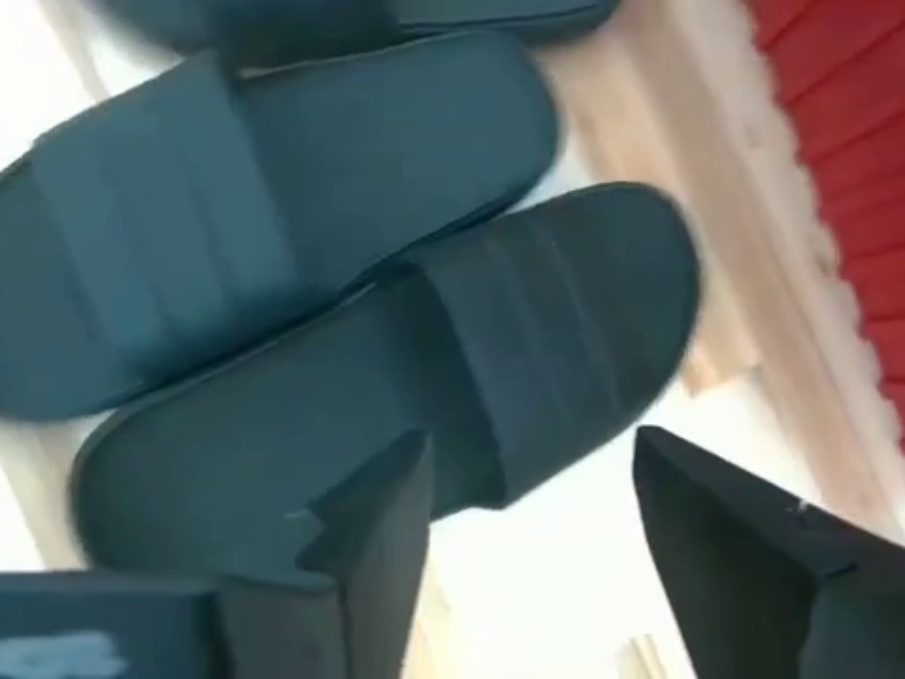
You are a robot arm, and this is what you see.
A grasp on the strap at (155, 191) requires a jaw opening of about 6 cm.
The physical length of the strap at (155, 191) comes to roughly 9 cm.
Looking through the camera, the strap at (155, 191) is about 19 cm away.
